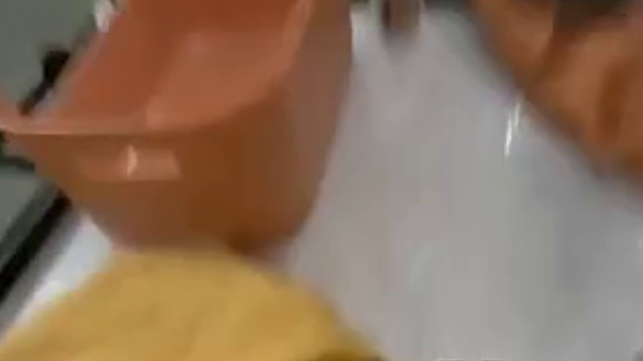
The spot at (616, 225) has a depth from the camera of 0.430 m.
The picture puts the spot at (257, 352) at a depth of 0.364 m.
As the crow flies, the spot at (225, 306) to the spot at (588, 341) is 0.192 m.
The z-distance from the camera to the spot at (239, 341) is 0.373 m.
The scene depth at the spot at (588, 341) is 0.378 m.
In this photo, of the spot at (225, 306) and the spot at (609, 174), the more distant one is the spot at (609, 174).
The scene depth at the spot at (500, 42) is 0.565 m.
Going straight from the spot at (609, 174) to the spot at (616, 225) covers 0.044 m.
